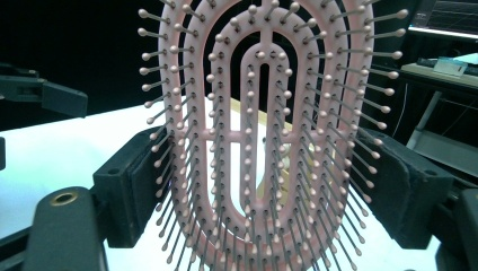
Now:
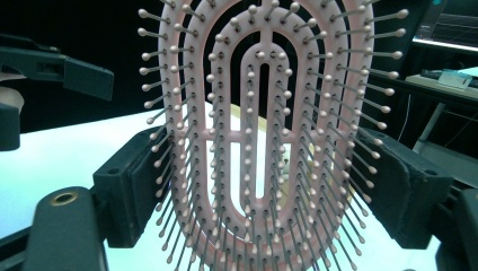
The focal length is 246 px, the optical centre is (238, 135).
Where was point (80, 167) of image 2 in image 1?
[75, 161]
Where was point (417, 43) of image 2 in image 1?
[413, 31]
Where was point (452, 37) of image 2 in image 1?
[448, 25]
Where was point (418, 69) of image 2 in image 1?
[415, 58]
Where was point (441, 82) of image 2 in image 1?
[436, 70]
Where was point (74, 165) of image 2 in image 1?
[70, 159]
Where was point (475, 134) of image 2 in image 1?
[472, 122]
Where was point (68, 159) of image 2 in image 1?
[63, 154]
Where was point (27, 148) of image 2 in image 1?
[22, 144]
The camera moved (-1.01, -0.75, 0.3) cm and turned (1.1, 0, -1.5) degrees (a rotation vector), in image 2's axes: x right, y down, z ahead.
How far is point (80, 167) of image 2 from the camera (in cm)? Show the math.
Match in image 1: (75, 161)
Lens distortion: small
With the camera's turn undone = (75, 161) rotated by (-1.1, 0, 1.5) degrees = (74, 161)
Parallax in x = 74 - 80 = -6 px, too small to triangulate
Estimated depth ≈ 34.6 cm
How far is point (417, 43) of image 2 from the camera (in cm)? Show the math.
Match in image 1: (413, 31)
Lens distortion: small
With the camera's turn undone = (413, 31) rotated by (-1.1, 0, 1.5) degrees = (414, 41)
Parallax in x = 414 - 417 = -3 px, too small to triangulate
Estimated depth ≈ 132.8 cm
